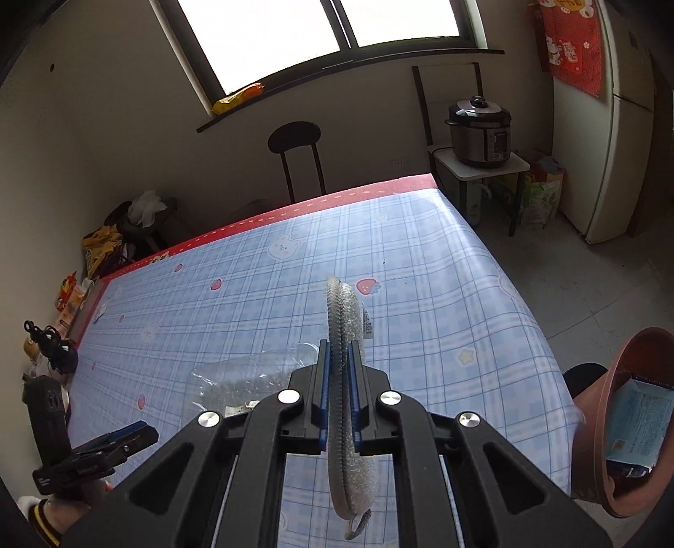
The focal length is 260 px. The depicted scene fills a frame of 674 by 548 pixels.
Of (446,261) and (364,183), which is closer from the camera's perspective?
(446,261)

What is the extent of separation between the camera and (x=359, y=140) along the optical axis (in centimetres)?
113.4

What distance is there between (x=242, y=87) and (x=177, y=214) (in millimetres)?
780

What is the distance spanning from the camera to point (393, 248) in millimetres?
340

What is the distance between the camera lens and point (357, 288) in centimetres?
31.8

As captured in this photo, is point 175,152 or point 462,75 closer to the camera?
point 462,75

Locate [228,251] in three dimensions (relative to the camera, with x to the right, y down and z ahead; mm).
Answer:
(-210, -56, 478)

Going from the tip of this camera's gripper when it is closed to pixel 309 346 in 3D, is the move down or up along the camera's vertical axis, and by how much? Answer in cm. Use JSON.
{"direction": "down", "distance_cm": 3.8}

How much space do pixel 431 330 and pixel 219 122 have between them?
4.131 ft

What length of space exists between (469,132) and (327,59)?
74.0 cm

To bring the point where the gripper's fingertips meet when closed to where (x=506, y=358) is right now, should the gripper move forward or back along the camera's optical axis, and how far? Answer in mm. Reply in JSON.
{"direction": "forward", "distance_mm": 52}

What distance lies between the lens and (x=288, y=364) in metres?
0.279

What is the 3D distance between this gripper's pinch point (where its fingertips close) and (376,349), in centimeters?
14.0

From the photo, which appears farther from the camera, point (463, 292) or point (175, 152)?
point (175, 152)

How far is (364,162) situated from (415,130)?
12.63 inches

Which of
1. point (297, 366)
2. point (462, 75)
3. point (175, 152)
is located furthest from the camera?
point (175, 152)

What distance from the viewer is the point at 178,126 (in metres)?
0.941

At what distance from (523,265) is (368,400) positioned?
1310 mm

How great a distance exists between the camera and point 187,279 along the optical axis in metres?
0.472

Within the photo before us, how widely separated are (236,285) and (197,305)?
0.085m

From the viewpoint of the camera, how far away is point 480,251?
0.274 meters

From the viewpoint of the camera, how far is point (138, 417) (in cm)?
28.6

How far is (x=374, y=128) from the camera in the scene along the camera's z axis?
1089 millimetres

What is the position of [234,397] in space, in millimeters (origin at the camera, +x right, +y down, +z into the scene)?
(-121, 140, 271)

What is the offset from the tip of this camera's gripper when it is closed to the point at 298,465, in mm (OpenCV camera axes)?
(-37, 141, 72)

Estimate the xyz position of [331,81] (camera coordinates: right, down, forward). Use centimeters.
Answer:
(-1.7, -87.8, 90.3)

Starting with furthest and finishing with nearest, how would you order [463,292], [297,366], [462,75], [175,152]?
[175,152] > [462,75] > [297,366] > [463,292]
